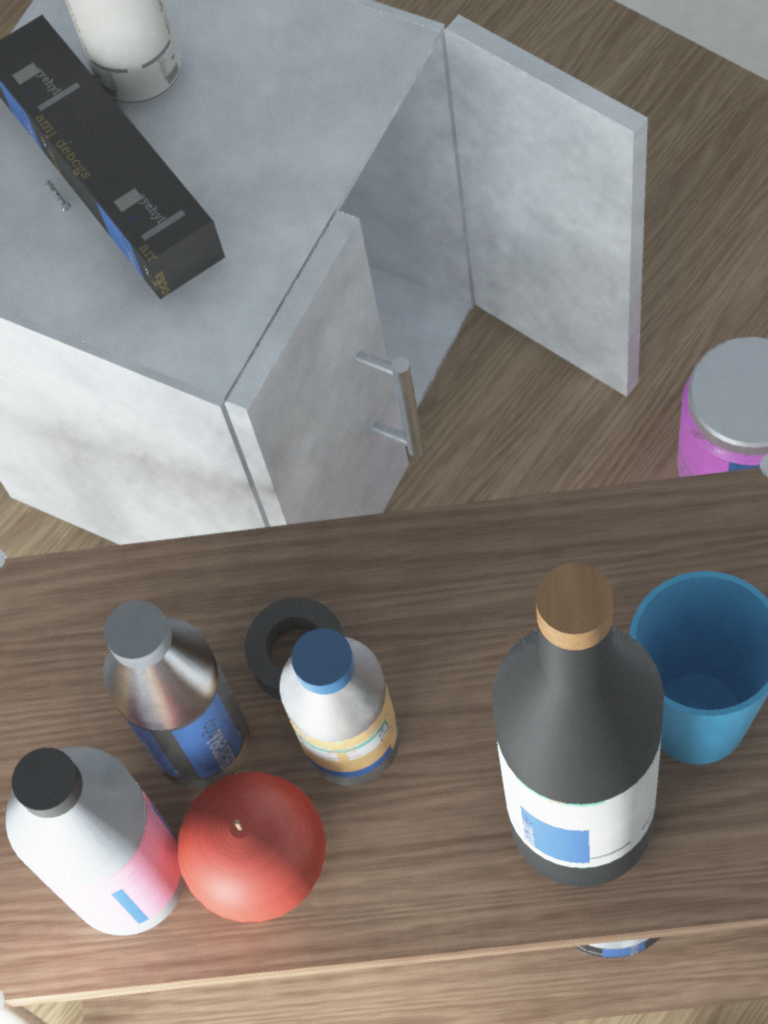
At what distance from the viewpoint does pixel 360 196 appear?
53.17 inches

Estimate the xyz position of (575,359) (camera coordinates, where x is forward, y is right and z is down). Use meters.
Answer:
(1.378, 0.138, -0.110)

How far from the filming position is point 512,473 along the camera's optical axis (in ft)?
4.453

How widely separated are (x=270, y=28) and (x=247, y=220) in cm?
13.7

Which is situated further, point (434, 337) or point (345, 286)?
point (434, 337)

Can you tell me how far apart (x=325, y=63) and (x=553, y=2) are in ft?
1.497

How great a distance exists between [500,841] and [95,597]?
0.274 m

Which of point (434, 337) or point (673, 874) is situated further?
point (434, 337)

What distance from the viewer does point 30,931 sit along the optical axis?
3.351 ft

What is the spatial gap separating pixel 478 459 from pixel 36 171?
39.9 centimetres

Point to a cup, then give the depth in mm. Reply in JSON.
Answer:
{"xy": [706, 660], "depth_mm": 1025}

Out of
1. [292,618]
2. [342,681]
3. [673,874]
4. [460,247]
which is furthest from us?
[460,247]

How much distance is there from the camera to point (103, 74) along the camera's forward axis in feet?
3.651

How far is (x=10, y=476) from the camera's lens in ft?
4.412

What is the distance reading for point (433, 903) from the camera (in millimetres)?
1006

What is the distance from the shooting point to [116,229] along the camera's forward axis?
41.68 inches

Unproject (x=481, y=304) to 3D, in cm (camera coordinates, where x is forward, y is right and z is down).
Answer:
(140.9, 7.2, -15.3)

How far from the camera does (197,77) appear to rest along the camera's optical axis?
113.8 centimetres
